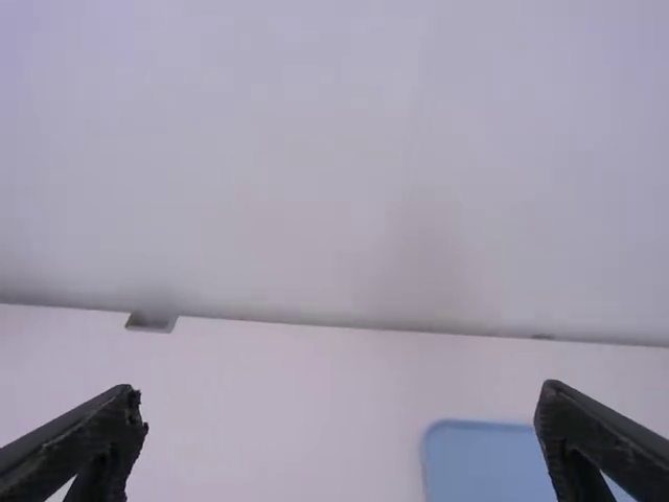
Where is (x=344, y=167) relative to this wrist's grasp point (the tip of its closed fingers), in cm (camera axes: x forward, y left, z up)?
(36.8, -0.9, 13.4)

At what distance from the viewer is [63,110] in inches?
16.81

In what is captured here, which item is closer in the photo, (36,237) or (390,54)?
(390,54)

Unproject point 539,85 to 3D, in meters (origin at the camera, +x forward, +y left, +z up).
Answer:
(0.399, -0.200, 0.168)

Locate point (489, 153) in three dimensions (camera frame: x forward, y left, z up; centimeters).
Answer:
(44.6, -16.8, 11.2)

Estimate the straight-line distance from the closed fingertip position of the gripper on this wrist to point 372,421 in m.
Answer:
0.43

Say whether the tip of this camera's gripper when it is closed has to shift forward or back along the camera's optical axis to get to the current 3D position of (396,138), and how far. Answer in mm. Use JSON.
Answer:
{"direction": "forward", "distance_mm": 344}

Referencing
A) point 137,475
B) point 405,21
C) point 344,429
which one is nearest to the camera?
point 405,21

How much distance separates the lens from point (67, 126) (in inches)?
17.24

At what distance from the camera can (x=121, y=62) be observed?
1.297 feet

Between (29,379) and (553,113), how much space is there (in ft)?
2.19

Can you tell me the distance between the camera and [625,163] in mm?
450

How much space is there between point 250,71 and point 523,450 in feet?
1.67

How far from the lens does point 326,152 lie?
451 mm

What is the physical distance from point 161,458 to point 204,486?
5.8 centimetres

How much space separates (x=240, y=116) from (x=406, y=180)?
0.636ft

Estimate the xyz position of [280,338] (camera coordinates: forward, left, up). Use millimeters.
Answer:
(572, 77, -115)

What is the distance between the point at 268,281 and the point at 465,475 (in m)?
0.34

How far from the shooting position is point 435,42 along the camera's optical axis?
378 mm

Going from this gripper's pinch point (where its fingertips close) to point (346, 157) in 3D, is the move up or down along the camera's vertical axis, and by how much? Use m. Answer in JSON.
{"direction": "up", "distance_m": 0.144}

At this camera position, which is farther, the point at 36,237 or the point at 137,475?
the point at 36,237

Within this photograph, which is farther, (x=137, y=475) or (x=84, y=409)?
(x=137, y=475)

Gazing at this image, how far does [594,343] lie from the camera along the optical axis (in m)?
0.61

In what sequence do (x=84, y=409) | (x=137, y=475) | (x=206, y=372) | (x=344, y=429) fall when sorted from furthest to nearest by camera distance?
1. (x=206, y=372)
2. (x=344, y=429)
3. (x=137, y=475)
4. (x=84, y=409)

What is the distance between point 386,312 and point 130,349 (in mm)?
354

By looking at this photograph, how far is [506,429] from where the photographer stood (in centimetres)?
48.6

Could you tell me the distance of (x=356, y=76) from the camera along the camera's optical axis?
0.40 meters
